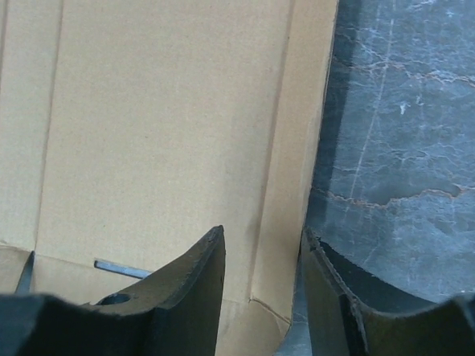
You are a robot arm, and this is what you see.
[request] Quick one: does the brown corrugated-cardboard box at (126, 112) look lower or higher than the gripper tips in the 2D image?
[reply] higher
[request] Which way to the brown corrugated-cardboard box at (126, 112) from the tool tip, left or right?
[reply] left
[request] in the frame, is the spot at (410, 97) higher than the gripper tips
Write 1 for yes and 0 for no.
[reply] 1
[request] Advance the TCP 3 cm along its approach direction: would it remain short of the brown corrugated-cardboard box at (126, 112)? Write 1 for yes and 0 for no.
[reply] 1
